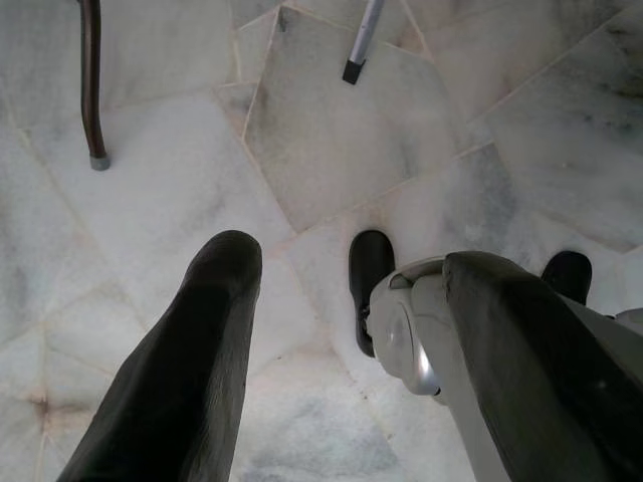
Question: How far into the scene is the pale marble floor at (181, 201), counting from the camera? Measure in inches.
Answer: 24.9 in

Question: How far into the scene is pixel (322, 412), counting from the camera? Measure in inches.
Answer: 25.5 in

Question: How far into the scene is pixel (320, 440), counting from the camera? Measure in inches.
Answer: 25.6 in

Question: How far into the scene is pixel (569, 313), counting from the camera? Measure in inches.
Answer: 2.7 in

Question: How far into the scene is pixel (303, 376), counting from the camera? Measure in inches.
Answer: 25.4 in

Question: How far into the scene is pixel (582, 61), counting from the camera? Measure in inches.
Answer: 24.0 in

